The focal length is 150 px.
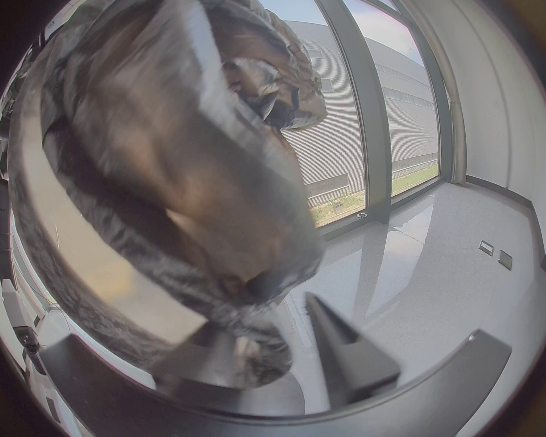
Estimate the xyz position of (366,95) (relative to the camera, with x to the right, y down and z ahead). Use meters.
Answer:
(0.552, -0.720, 0.611)

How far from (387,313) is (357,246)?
433mm

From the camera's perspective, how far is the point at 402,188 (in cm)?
104.9

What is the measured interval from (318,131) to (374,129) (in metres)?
0.349

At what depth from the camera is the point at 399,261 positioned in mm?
587

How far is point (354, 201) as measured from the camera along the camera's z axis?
96.2 cm

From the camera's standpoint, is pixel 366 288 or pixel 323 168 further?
pixel 323 168

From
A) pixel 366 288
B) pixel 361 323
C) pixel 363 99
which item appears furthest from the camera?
pixel 363 99

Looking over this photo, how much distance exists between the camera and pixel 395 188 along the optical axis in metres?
1.019

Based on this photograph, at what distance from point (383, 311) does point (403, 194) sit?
110.6cm

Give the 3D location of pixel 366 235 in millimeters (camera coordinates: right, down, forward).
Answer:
(603, 106, 841)

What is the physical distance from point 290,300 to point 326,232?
47.7 centimetres

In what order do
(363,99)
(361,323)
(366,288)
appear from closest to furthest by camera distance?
(361,323) → (366,288) → (363,99)

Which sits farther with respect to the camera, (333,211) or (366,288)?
(333,211)

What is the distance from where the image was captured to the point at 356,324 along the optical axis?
419mm

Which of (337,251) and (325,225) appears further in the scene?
(325,225)

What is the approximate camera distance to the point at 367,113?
26.50 inches

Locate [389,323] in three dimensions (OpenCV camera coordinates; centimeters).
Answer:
(41.8, 37.6, 36.9)

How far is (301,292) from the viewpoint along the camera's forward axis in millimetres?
624

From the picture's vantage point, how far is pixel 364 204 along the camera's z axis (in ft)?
3.256

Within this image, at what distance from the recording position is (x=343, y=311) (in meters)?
0.482

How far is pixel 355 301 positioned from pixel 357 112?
1.059 meters

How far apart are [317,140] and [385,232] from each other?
71.1 centimetres
